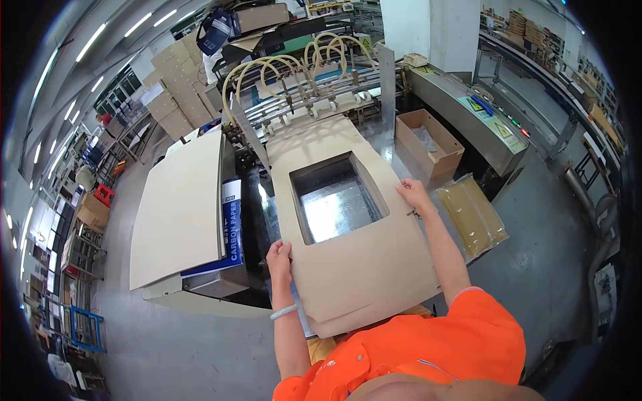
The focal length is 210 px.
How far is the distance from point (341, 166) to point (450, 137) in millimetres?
442

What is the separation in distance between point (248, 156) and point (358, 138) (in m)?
0.551

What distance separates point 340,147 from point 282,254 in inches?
16.54

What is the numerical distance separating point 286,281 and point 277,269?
34 millimetres

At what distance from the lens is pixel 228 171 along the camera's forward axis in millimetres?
689

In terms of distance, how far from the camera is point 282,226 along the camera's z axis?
0.557m

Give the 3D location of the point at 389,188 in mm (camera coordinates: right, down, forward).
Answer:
(192, -43, 538)

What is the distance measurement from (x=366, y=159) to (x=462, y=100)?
430mm

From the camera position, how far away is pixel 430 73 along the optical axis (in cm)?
62.8

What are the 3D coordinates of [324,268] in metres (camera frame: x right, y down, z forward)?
(0.013, 0.162, 0.496)

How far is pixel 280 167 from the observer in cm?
71.0

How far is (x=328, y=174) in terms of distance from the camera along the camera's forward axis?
776 mm

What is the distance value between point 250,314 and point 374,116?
4.069ft

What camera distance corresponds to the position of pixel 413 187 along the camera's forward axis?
47.7cm

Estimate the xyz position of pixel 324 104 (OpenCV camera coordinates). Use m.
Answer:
(0.020, -0.434, 0.823)

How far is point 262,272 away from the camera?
2.051 feet

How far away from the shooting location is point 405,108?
836 mm

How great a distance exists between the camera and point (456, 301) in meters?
0.273
